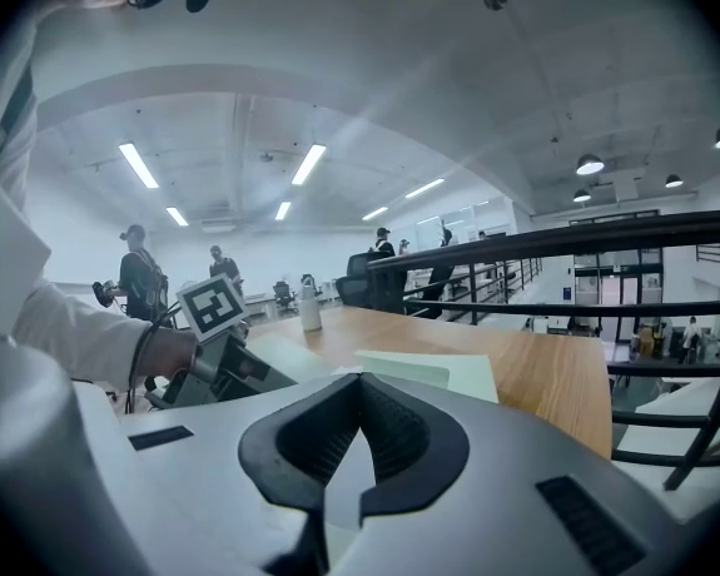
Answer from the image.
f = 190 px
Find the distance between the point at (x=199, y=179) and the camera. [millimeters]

2903

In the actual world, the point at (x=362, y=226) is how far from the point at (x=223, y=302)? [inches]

227.8

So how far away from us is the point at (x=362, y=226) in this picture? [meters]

5.638

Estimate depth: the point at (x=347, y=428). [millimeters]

95

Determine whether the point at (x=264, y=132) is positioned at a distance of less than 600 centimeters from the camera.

Yes

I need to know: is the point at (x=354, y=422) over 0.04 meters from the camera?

Yes

